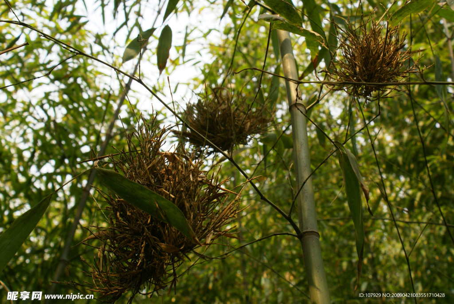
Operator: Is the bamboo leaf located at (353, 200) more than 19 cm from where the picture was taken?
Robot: Yes.
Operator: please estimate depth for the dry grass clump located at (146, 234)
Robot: About 36.5 cm.
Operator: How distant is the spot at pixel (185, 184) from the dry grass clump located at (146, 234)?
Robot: About 5.5 cm.
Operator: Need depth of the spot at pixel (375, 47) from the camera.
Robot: About 40.1 cm.
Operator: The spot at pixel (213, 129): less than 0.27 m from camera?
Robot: No.
